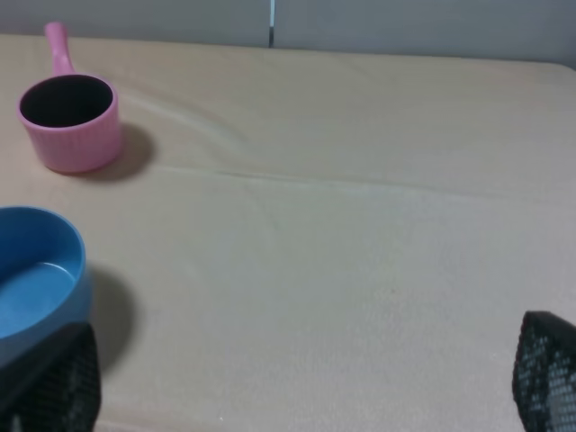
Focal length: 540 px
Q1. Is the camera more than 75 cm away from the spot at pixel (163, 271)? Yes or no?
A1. no

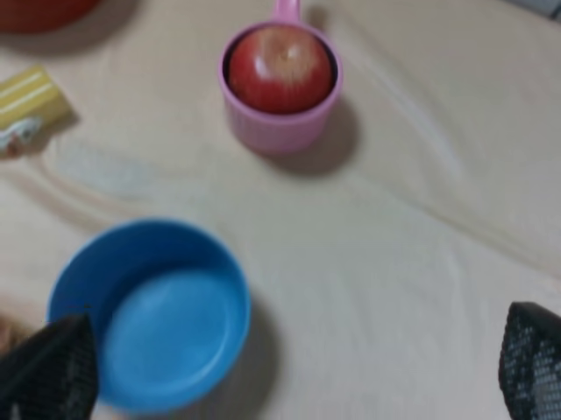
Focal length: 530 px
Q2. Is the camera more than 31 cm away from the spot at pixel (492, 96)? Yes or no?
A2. yes

